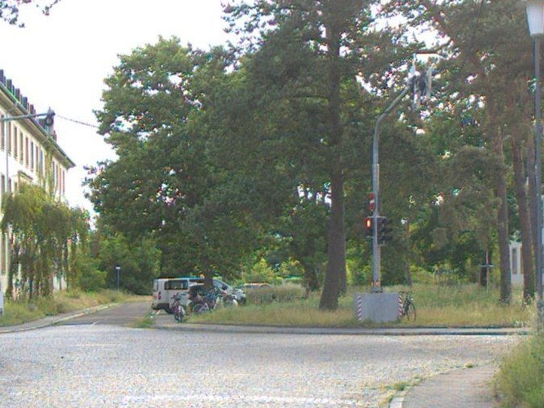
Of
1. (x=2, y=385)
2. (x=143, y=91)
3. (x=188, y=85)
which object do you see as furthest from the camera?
(x=188, y=85)

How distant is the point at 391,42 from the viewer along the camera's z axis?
4554 centimetres

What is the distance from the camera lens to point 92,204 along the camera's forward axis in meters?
62.7

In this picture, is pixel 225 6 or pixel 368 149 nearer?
pixel 368 149

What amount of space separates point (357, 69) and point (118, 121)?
1994 cm

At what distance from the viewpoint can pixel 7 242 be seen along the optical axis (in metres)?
77.5

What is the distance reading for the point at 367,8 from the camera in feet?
147

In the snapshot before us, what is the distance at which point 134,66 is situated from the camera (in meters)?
63.9

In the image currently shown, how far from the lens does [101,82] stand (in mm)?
65938

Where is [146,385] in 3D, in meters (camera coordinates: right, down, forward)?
(-1.89, 2.60, 19.39)

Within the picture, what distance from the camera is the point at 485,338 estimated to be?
33740 millimetres

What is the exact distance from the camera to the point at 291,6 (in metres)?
49.8

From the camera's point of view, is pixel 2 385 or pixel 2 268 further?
pixel 2 268

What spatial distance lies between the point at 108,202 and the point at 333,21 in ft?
66.2

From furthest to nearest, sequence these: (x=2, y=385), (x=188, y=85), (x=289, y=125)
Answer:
(x=188, y=85)
(x=289, y=125)
(x=2, y=385)

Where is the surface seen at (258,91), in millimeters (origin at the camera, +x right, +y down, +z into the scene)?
(-499, -3889, 47485)

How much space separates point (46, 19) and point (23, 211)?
45.5 metres

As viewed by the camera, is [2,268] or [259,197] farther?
[2,268]

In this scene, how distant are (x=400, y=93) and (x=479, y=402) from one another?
94.3 ft

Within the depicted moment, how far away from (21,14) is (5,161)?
5141 cm

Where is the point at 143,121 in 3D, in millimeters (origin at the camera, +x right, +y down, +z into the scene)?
(-6399, -3884, 64392)

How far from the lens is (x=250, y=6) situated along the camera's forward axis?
5107 centimetres

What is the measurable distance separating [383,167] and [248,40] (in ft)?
28.8
